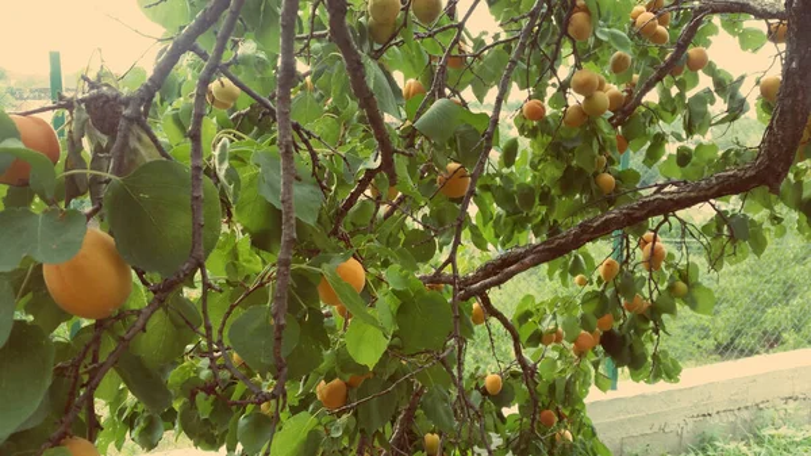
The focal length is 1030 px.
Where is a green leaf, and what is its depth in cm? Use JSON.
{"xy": [160, 215], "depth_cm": 55.7}
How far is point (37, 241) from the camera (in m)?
0.49
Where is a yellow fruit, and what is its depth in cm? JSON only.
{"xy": [91, 279], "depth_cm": 54.4}
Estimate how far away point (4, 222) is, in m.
0.50
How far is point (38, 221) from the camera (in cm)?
50.7
